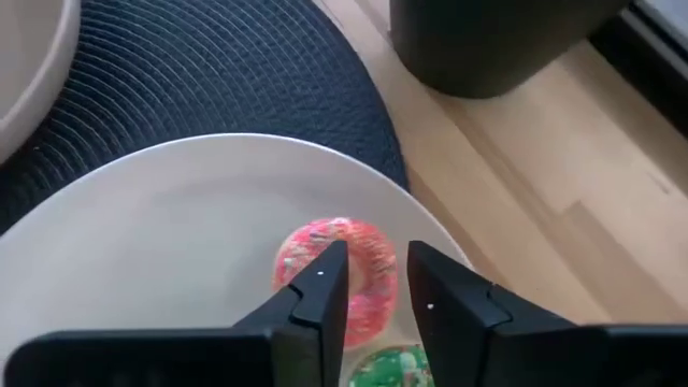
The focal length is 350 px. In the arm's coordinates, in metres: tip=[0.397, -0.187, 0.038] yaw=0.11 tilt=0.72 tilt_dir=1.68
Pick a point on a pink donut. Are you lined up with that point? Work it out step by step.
Pink donut: at (359, 263)
Going straight down, the gripper lands at: (378, 264)
Gap right in the picture ≈ -0.007 m
Gap up in the picture ≈ 0.001 m
Picture right, in the arm's axes = (cos(yaw), sin(yaw)) = (cos(0.11), sin(0.11)) = (0.994, 0.110)
Picture up, in the arm's axes = (-sin(yaw), cos(yaw)) = (-0.110, 0.994)
Move = gap right · picture right + gap up · picture up = -0.007 · (0.994, 0.110) + 0.001 · (-0.110, 0.994) = (-0.007, 0.000) m
New position = tip + move = (0.397, -0.187) + (-0.007, 0.000) = (0.390, -0.187) m
Distance to move = √((-0.007)² + 0.000²) = 0.007 m
Lined up (within 0.02 m)? 0.007 < 0.02, so yes
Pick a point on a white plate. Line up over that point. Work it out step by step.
White plate: at (161, 215)
Going straight down, the gripper lands at: (378, 264)
Gap right in the picture ≈ -0.088 m
Gap up in the picture ≈ 0.022 m
Picture right, in the arm's axes = (cos(yaw), sin(yaw)) = (cos(0.11), sin(0.11)) = (0.994, 0.110)
Picture up, in the arm's axes = (-sin(yaw), cos(yaw)) = (-0.110, 0.994)
Move = gap right · picture right + gap up · picture up = -0.088 · (0.994, 0.110) + 0.022 · (-0.110, 0.994) = (-0.090, 0.012) m
New position = tip + move = (0.397, -0.187) + (-0.090, 0.012) = (0.307, -0.175) m
Distance to move = √((-0.090)² + 0.012²) = 0.091 m
Lined up before the move (within 0.02 m)? 0.091 ≥ 0.02, so no
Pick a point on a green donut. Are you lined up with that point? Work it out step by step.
Green donut: at (387, 369)
Going straight down, the gripper lands at: (378, 264)
Gap right in the picture ≈ 0.002 m
Gap up in the picture ≈ -0.034 m
Picture right, in the arm's axes = (cos(yaw), sin(yaw)) = (cos(0.11), sin(0.11)) = (0.994, 0.110)
Picture up, in the arm's axes = (-sin(yaw), cos(yaw)) = (-0.110, 0.994)
Move = gap right · picture right + gap up · picture up = 0.002 · (0.994, 0.110) + (-0.034) · (-0.110, 0.994) = (0.006, -0.034) m
New position = tip + move = (0.397, -0.187) + (0.006, -0.034) = (0.403, -0.221) m
Distance to move = √(0.006² + (-0.034)²) = 0.035 m
Lined up (within 0.02 m)? 0.035 ≥ 0.02, so no
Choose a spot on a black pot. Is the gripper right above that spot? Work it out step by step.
Black pot: at (495, 43)
Going straight down, the gripper lands at: (378, 264)
Gap right in the picture ≈ 0.045 m
Gap up in the picture ≈ 0.080 m
Picture right, in the arm's axes = (cos(yaw), sin(yaw)) = (cos(0.11), sin(0.11)) = (0.994, 0.110)
Picture up, in the arm's axes = (-sin(yaw), cos(yaw)) = (-0.110, 0.994)
Move = gap right · picture right + gap up · picture up = 0.045 · (0.994, 0.110) + 0.080 · (-0.110, 0.994) = (0.036, 0.084) m
New position = tip + move = (0.397, -0.187) + (0.036, 0.084) = (0.433, -0.103) m
Distance to move = √(0.036² + 0.084²) = 0.091 m
Lined up (within 0.02 m)? 0.091 ≥ 0.02, so no
